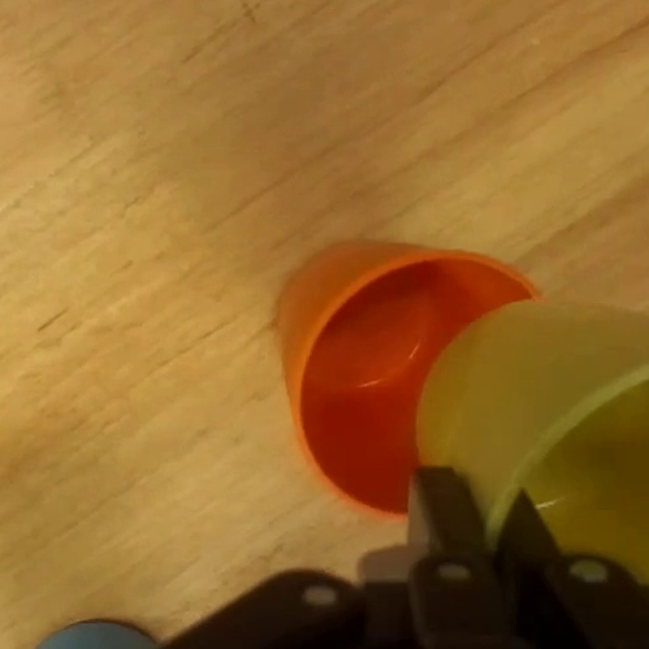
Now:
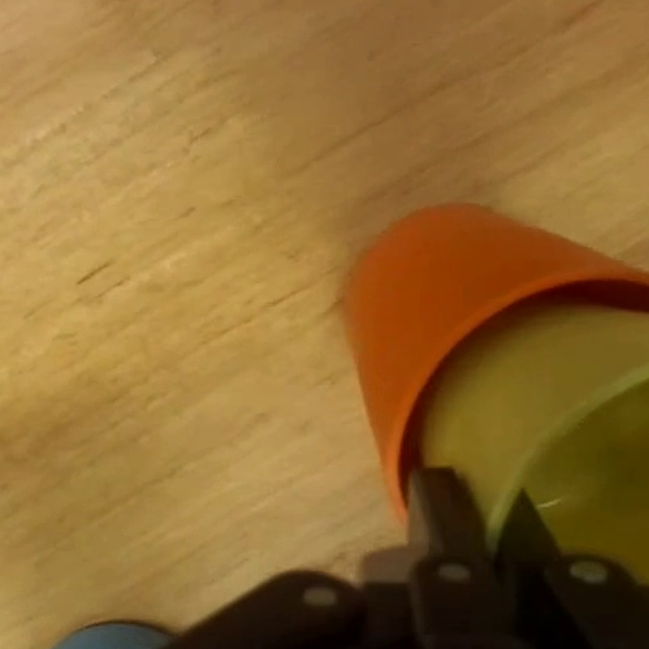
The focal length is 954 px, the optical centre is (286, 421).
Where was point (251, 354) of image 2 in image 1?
[189, 380]
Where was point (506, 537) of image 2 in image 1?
on the gripper
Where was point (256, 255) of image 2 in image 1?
[187, 297]
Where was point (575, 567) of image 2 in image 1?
on the gripper
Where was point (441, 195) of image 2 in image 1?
[336, 238]
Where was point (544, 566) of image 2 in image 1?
on the gripper
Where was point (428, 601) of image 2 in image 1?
on the gripper
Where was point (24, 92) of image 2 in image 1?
out of view
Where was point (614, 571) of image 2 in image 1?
on the gripper
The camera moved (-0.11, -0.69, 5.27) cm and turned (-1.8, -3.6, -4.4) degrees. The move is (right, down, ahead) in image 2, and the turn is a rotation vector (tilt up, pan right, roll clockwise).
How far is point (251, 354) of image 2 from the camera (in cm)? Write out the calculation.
Same point in image 1: (189, 380)
Lens distortion: small
Without the rotation = (189, 380) rotated by (1.8, 3.6, 4.4) degrees = (254, 345)
Disparity in y = 345 - 354 = -9 px, too small to triangulate
Depth by eye ≈ 28.3 cm
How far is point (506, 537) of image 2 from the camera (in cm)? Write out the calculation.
Same point in image 1: it moves with the camera, so can't triangulate
Depth by eye ≈ 14.5 cm
